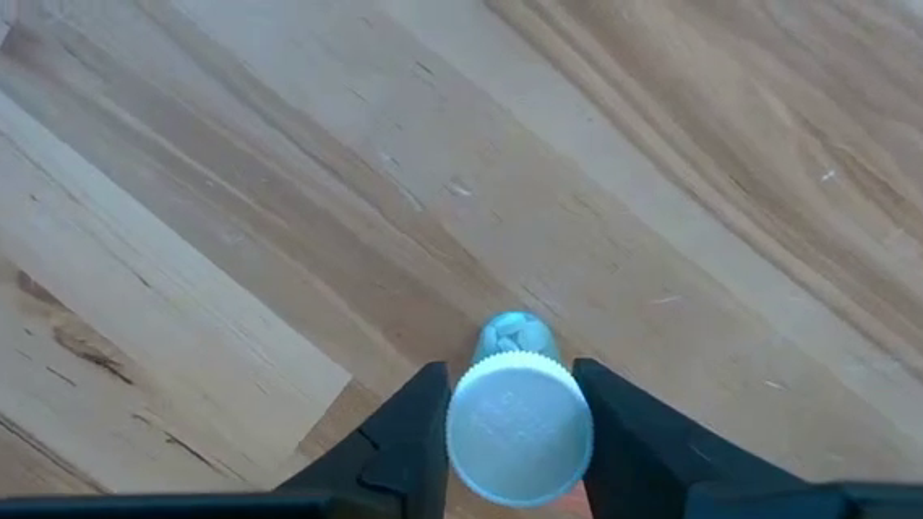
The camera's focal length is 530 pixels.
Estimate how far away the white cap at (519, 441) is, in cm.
9.2
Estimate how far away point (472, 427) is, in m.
0.091
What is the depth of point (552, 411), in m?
0.090
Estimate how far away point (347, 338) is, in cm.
15.9
